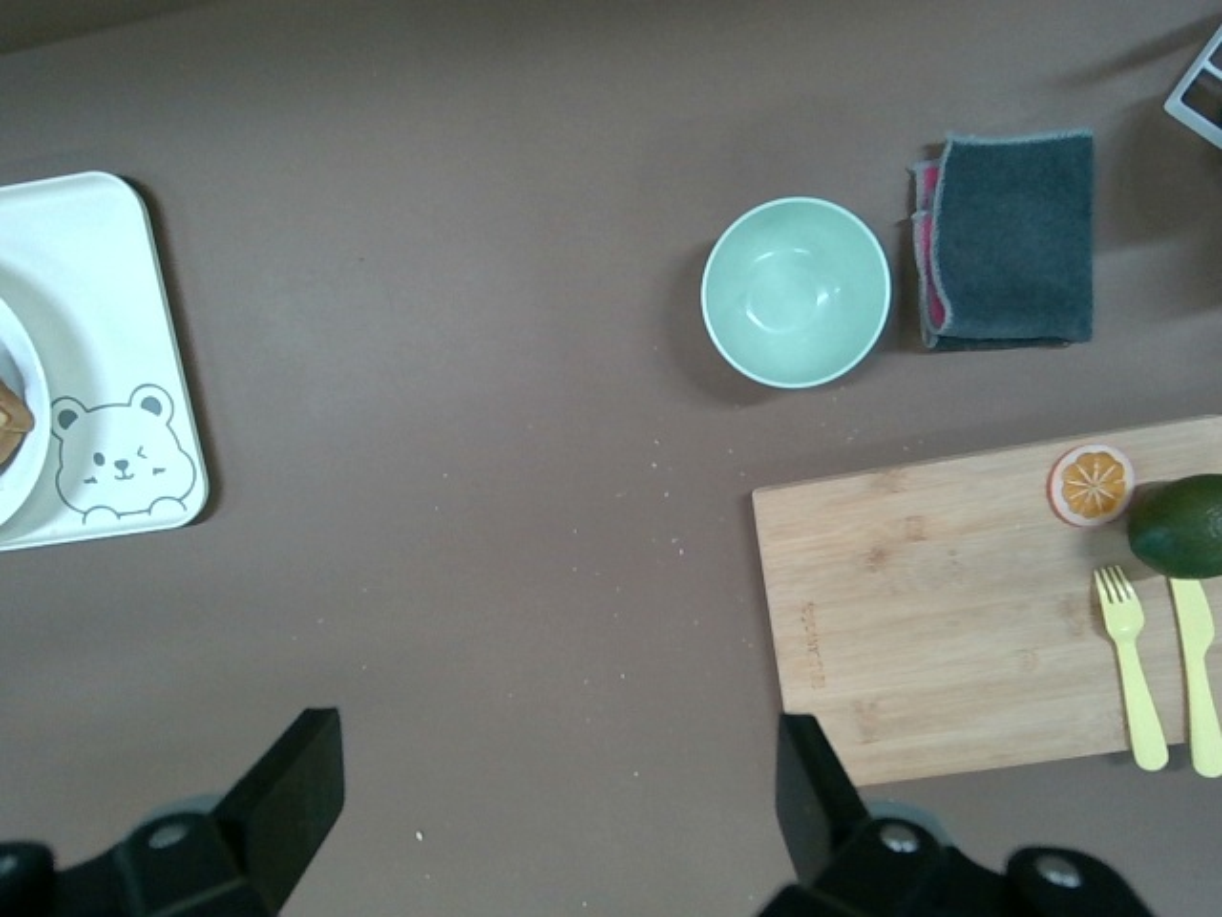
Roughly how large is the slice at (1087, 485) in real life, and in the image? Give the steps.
True span ≈ 5.7 cm
Opposite edges: (1049, 485), (1133, 485)
Apparent span = 1133 − 1049 = 84 px
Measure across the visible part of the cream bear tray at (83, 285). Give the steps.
True span ≈ 27.1 cm
Opposite edges: (60, 178), (106, 536)
Apparent span = √((106 − 60)² + (536 − 178)²) = 361 px
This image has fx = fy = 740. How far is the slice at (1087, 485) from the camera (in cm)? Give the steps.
Depth = focal length × true span / apparent span = 740 × 5.7 / 84 = 50.2 cm
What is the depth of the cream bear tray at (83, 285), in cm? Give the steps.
Depth = focal length × true span / apparent span = 740 × 27.1 / 361 = 55.6 cm
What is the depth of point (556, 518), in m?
0.558
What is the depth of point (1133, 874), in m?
0.564
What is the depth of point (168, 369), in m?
0.557
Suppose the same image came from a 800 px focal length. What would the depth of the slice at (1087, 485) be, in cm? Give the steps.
Depth = focal length × true span / apparent span = 800 × 5.7 / 84 = 54.3 cm
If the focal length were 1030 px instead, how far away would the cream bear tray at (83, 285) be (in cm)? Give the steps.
Depth = focal length × true span / apparent span = 1030 × 27.1 / 361 = 77.3 cm
